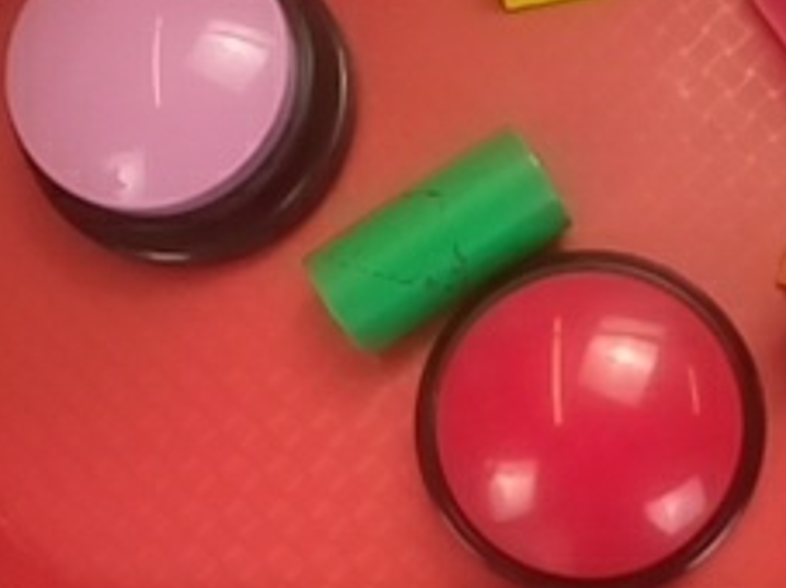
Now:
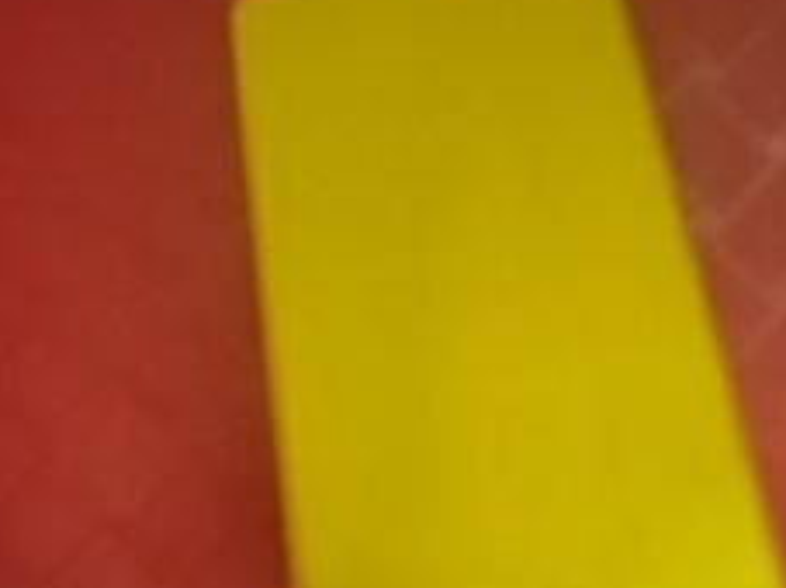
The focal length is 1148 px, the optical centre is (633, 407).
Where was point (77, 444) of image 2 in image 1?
out of view
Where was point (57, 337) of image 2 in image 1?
out of view
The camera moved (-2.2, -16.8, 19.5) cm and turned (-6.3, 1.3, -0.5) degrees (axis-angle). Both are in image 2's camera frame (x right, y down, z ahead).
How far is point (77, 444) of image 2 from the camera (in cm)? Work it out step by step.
In image 1: out of view, so can't triangulate
Estimated depth ≈ 9.5 cm
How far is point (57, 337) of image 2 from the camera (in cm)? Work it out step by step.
In image 1: out of view, so can't triangulate
Estimated depth ≈ 9.4 cm
